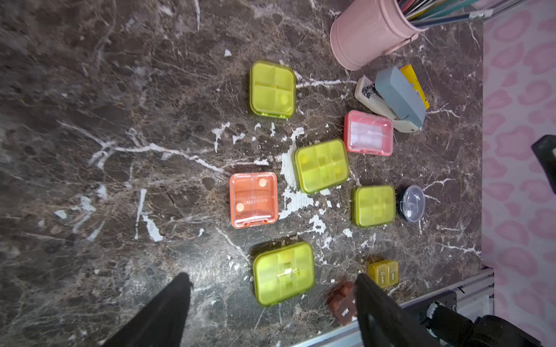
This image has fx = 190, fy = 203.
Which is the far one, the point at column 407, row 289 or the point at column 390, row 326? The point at column 407, row 289
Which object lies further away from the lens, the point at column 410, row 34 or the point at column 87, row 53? The point at column 410, row 34
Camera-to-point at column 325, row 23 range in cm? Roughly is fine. 34 cm
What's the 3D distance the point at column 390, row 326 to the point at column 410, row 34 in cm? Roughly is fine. 34 cm
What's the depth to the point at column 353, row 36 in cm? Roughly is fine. 30 cm
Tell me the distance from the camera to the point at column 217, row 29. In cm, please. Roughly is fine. 27 cm
